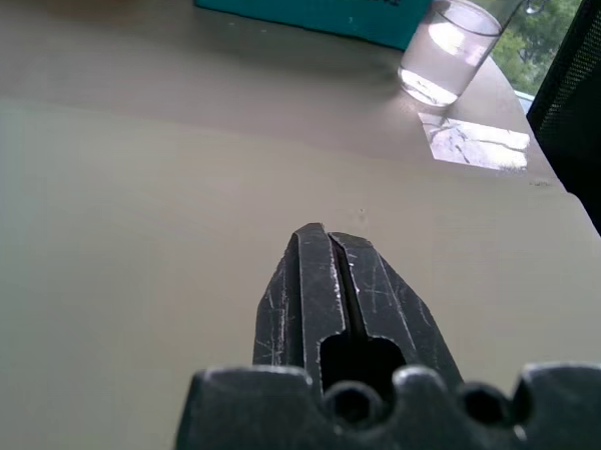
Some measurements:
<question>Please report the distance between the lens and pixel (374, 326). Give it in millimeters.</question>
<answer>63 mm</answer>
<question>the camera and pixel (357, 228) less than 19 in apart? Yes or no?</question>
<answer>yes</answer>
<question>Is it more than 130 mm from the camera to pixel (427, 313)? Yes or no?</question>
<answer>no</answer>
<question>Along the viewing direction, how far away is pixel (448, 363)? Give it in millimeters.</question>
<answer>61 mm</answer>
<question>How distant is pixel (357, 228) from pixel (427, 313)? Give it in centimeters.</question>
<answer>17.6 cm</answer>
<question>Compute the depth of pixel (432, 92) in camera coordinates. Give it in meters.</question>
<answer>0.365 m</answer>
